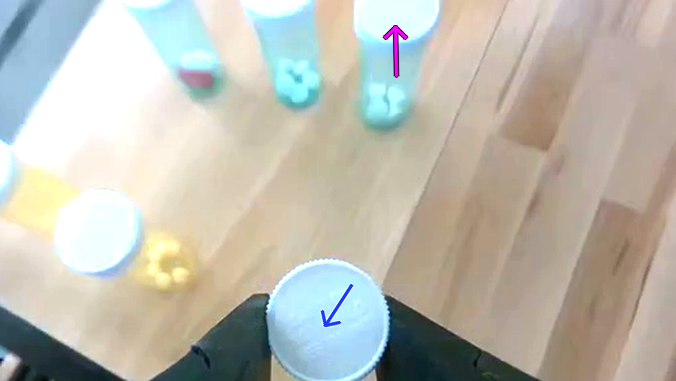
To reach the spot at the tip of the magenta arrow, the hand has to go right.
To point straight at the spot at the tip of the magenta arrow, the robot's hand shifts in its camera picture up.
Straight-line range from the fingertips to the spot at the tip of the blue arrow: eighteen millimetres.
